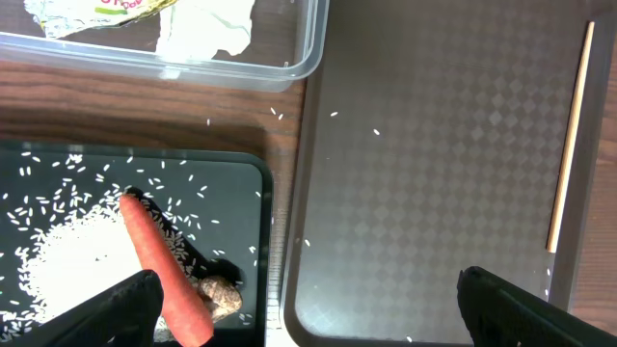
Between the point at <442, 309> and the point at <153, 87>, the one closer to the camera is the point at <153, 87>.
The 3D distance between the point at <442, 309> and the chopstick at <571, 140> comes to 8.8 inches.
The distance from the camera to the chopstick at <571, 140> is 12.8 inches.
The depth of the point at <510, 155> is 12.6 inches.
